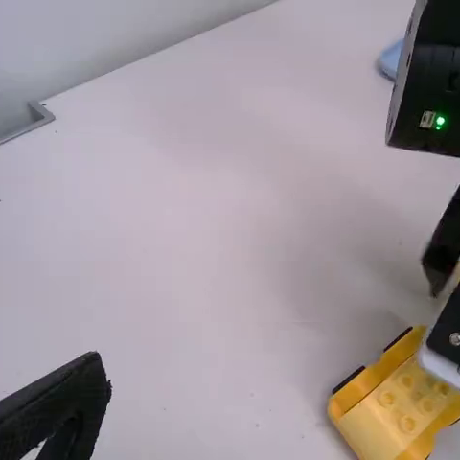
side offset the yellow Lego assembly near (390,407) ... right by 58mm
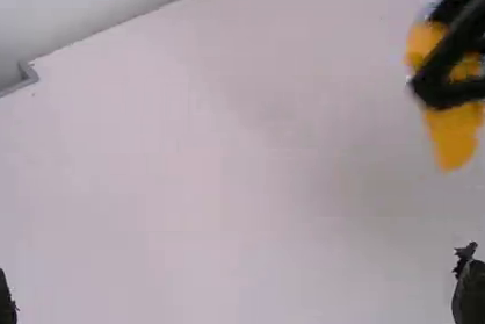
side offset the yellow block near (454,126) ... right by 98mm
